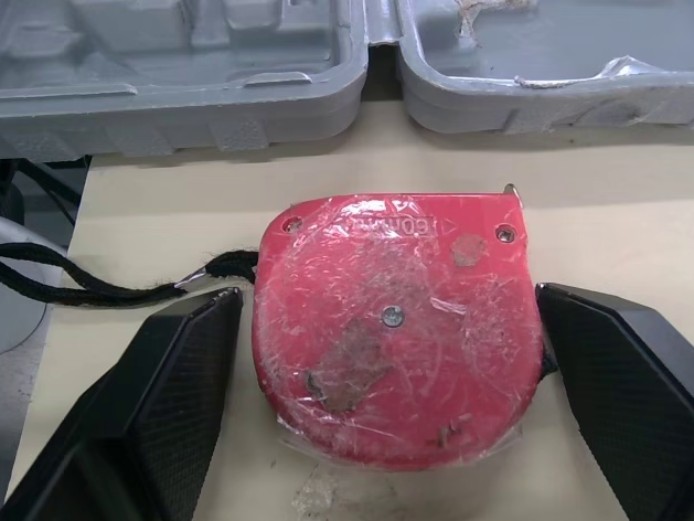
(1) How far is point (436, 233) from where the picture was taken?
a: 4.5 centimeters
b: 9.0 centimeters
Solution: b
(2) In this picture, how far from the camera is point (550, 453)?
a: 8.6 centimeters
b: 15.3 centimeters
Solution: a
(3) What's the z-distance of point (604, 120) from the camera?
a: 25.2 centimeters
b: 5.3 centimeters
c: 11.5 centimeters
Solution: c
